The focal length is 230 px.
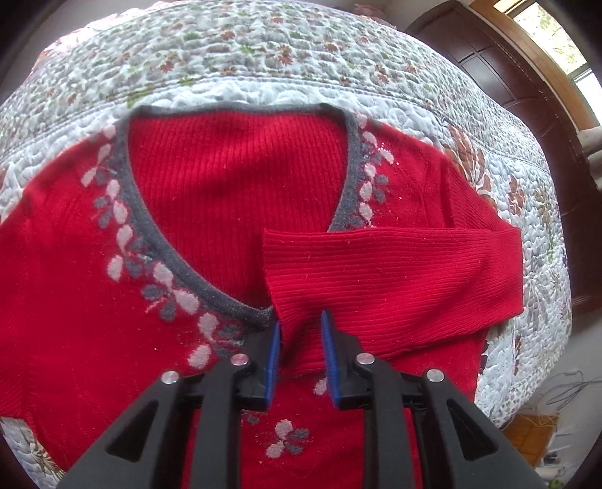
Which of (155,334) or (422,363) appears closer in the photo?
(155,334)

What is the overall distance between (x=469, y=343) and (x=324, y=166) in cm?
21.2

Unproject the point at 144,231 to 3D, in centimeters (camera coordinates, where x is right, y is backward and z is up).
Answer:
(-8.6, -10.5, 1.3)

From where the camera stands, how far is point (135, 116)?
0.103 meters

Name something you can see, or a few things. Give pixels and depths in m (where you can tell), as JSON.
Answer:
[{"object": "red knit sweater", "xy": [233, 177], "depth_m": 0.120}, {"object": "floral quilted bedspread", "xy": [263, 56]}, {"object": "yellow box", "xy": [534, 433]}]

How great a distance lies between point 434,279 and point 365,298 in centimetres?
6.1

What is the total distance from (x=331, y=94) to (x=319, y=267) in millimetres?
141

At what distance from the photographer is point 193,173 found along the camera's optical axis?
115 millimetres

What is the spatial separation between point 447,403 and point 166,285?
0.135 meters

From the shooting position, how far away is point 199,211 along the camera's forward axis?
0.378 feet

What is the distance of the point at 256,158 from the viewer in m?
0.125

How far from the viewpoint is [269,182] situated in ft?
0.423

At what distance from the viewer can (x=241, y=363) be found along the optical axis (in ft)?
0.241

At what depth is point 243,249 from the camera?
12.1cm

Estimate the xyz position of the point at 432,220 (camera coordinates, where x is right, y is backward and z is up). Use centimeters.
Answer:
(10.9, -16.8, 2.9)

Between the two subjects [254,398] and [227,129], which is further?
[227,129]

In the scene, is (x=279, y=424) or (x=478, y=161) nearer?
(x=279, y=424)

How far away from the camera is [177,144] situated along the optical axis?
4.51 inches
